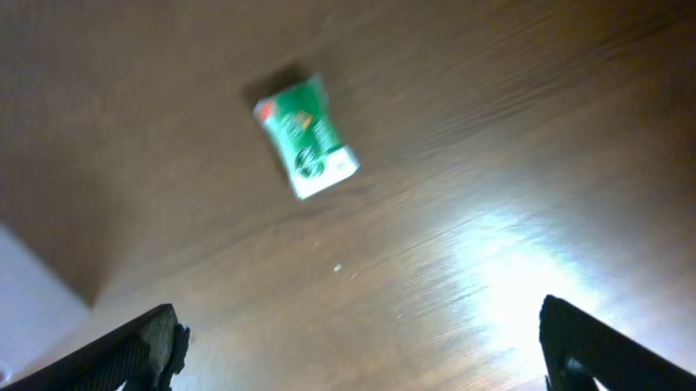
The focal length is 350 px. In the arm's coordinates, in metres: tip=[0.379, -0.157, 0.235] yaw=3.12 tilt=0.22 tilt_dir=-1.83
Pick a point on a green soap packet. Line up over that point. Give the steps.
Green soap packet: pixel (320, 162)
Going straight down, the gripper lands at: (333, 181)
Offset right in the image ≈ -0.010 m
Offset up in the image ≈ 0.017 m
Image right, in the arm's axes = (cos(yaw), sin(yaw)) = (cos(3.12), sin(3.12)) = (-1.000, 0.022)
Image up, in the arm's axes = (-sin(yaw), cos(yaw)) = (-0.022, -1.000)
Move = offset right × image right + offset up × image up = -0.010 × (-1.000, 0.022) + 0.017 × (-0.022, -1.000) = (0.010, -0.017) m
Target = tip + move = (0.379, -0.157) + (0.010, -0.017) = (0.389, -0.174) m
Length of the move = √(0.010² + (-0.017)²) = 0.01972 m
Lined up already (within 0.02 m)? 0.01972 < 0.02, so yes
